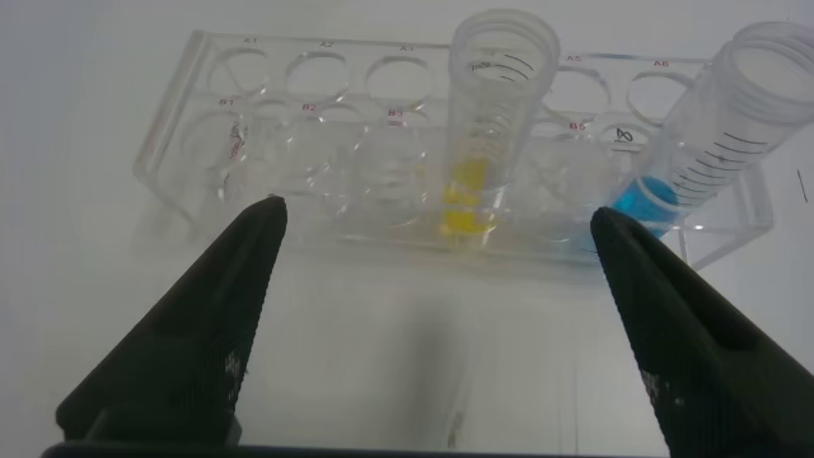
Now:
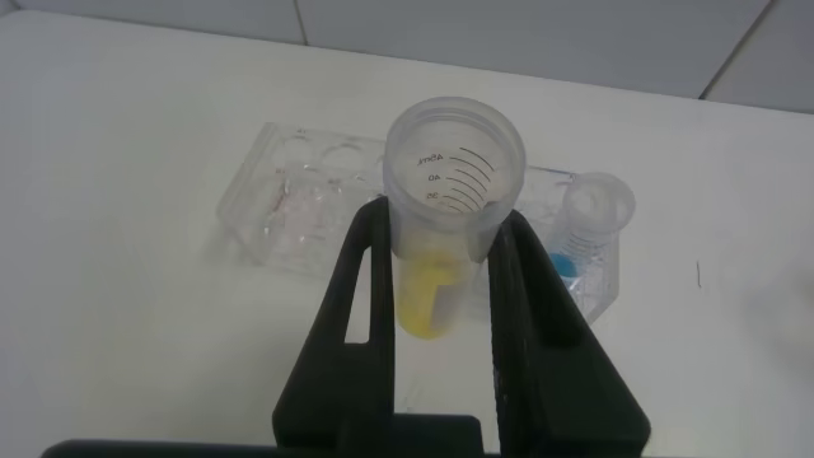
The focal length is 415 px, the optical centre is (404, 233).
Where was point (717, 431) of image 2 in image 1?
out of view
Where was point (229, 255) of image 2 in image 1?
[172, 232]
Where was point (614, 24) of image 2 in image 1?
out of view
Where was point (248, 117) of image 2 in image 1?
[171, 39]
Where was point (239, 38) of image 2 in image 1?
out of view
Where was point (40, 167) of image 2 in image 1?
out of view
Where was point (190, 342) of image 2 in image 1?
hidden
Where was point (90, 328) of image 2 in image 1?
out of view
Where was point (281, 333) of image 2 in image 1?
[264, 335]
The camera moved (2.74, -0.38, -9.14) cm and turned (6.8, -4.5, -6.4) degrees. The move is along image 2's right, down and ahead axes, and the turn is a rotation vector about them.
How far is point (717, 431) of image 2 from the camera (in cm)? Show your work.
Same point in image 1: out of view, so can't triangulate
Depth by eye: about 24.5 cm
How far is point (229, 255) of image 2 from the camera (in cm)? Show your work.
Same point in image 1: (172, 232)
Lens distortion: small
Corrected for the turn = (172, 232) rotated by (-6.8, 4.5, 6.4) degrees = (211, 257)
Parallax in x = 211 - 229 = -18 px
Pixels from centre = 211 - 404 = -193 px
Depth = (focal length * move right - pixels from centre * move ahead) / parallax = (415 * 2.74 - (-193) * (-9.14)) / (-18) = (1137.1 - 1764.02) / (-18) = -626.92 / (-18) = 34.8 cm
